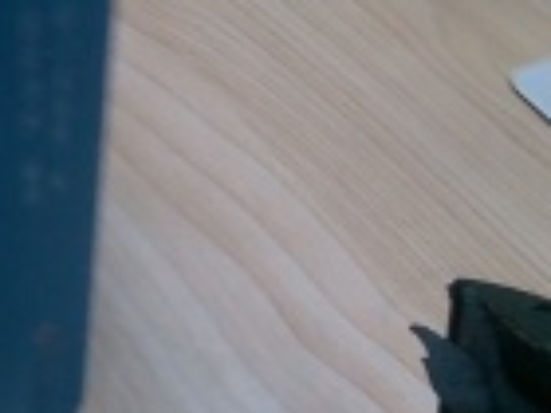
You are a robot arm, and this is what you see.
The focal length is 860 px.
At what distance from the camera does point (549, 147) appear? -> Roughly 27.3 cm.
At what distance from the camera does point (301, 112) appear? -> Roughly 26.1 cm.
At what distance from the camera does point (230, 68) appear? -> Roughly 26.9 cm.
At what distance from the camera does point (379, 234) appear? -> Roughly 23.2 cm.
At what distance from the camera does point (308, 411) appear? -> Roughly 18.9 cm.
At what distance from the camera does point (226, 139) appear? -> Roughly 24.6 cm.
